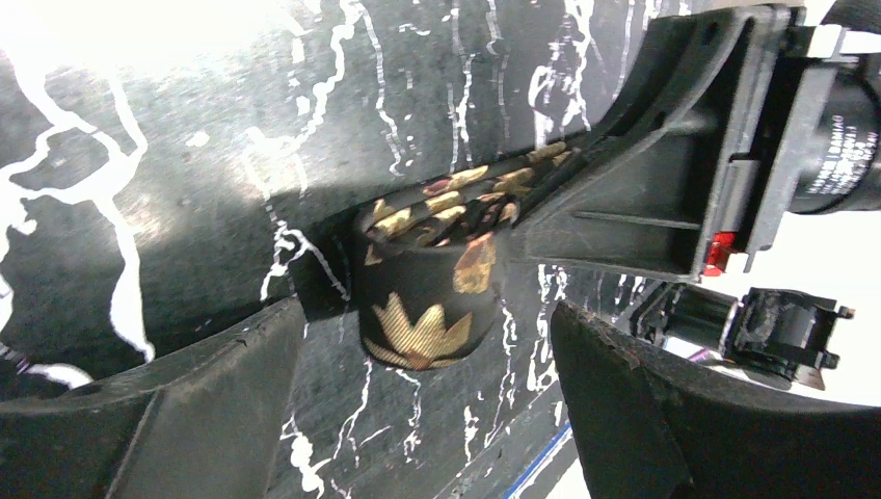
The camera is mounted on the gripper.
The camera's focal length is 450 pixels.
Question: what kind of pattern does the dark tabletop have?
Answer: white marble-like veins

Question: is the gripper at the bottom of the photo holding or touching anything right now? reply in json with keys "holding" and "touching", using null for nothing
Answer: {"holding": null, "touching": null}

Question: The spot at (847,146), left or right of the fingertips, and how much?
Answer: I'd say 15.6 cm right.

Question: Estimate the camera's range to the spot at (847,146).
Answer: The spot at (847,146) sits about 16.5 cm away.

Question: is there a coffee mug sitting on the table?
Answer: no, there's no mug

